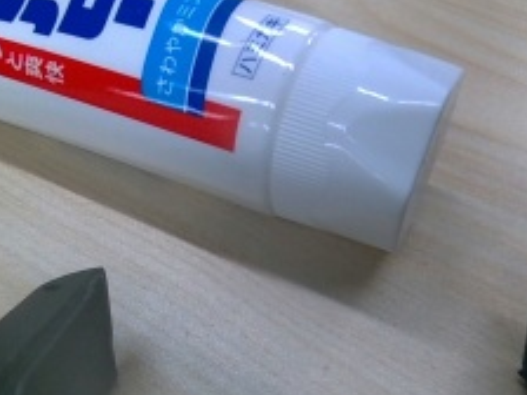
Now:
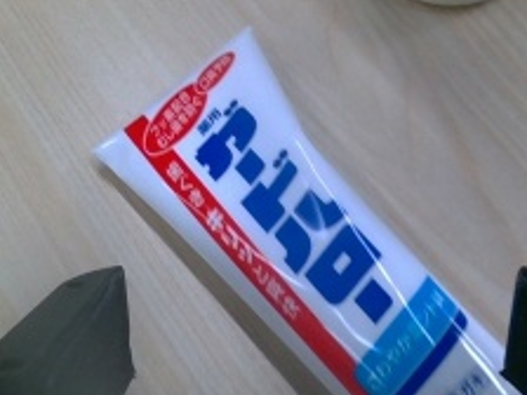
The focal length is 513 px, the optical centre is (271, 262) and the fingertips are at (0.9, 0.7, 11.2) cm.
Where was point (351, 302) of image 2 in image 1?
[111, 24]
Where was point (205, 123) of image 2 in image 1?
out of view
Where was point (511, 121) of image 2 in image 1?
out of view
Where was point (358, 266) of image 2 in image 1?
out of view
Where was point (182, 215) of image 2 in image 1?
out of view
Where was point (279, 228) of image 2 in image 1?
[23, 11]
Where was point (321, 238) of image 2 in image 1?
out of view
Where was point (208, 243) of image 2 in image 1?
out of view
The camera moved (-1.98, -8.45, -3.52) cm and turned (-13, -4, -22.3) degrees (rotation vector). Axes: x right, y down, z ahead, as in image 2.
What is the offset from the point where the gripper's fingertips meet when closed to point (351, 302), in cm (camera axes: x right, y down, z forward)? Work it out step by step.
Match in image 1: (111, 24)
Lens distortion: small
With the camera's turn undone = (111, 24) rotated by (13, 4, 22.3) degrees = (267, -175)
Shift in y = -175 - 302 = -477 px
Pixels from centre = -175 - 262 = -437 px
Depth = (focal length · move down - pixels from centre · move ahead) / shift = (513 · (-8.45) - (-437) · (-3.52)) / (-477) = (-4334.85 - 1538.24) / (-477) = -5873.09 / (-477) = 12.3 cm
Right of the camera = (x - centre x) · depth / focal length = (351 - 271) · 12.3 / 513 = 1.9 cm
Down from the camera = (y - centre y) · depth / focal length = (302 - 262) · 12.3 / 513 = 1.0 cm
Offset = (right, down, depth) - fingertips = (1.9, 1.0, 12.3) - (0.9, 0.7, 11.2) = (1.0, 0.3, 1.1) cm
Between the fingers? maybe
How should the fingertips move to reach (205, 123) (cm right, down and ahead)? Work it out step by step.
Match in image 1: out of view, so can't triangulate
Depth by eye ≈ 14.7 cm
Right of the camera = (x - centre x) · depth / focal length = (205 - 271) · 14.7 / 513 = -1.9 cm
Down from the camera = (y - centre y) · depth / focal length = (123 - 262) · 14.7 / 513 = -4.0 cm
Offset = (right, down, depth) - fingertips = (-1.9, -4.0, 14.7) - (0.9, 0.7, 11.2) = (-2.8, -4.7, 3.5) cm
Between the fingers? no
